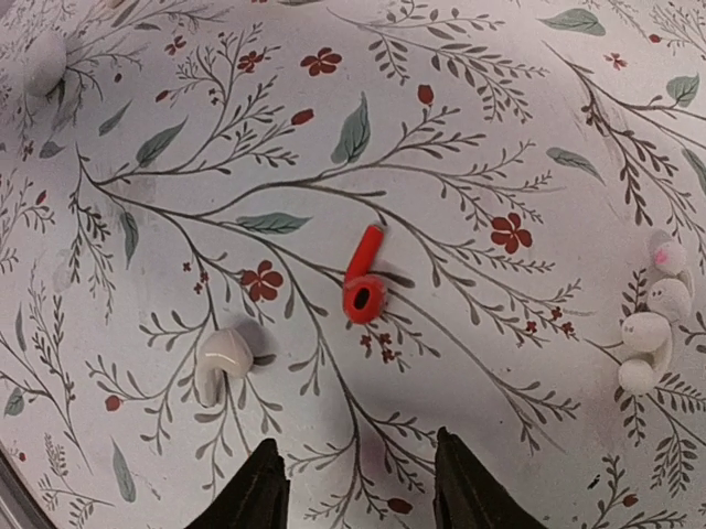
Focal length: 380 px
Prompt: Does nudging the small red earbud near 364,289 on its left side, as the camera sees it, move it farther or closer, relative to the white earbud near 226,353?
(A) closer (B) farther
Response: B

Prompt: Panning a tight window horizontally from the small red earbud near 364,289 toward the white earbud near 226,353: is that a pan to the left or right?
(A) left (B) right
Response: A

